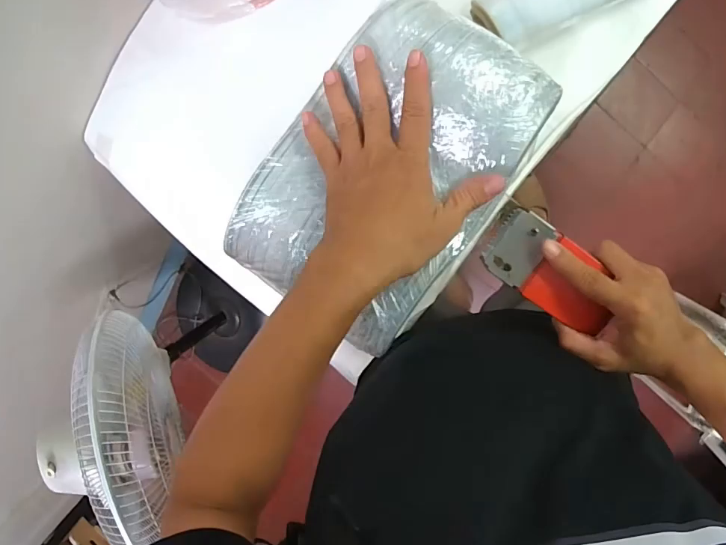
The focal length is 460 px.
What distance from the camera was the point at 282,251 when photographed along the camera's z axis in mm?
389

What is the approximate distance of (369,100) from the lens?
0.333m

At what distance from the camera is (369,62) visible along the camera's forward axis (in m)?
0.327

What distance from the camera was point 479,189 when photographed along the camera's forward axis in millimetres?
329

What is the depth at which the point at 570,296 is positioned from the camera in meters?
0.338

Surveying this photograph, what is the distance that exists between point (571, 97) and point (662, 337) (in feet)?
1.045

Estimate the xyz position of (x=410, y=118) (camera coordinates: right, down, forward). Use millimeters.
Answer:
(31, -113, 326)

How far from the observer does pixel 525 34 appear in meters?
0.433

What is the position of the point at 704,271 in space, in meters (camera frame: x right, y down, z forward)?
(1.033, -0.007, 1.118)

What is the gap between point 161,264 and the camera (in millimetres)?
1202

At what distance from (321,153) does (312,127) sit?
2.3 centimetres

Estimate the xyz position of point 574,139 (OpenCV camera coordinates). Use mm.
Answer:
(577, -383, 1153)

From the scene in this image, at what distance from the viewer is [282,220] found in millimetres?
375

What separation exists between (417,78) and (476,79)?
1.89 inches

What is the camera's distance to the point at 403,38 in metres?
0.329
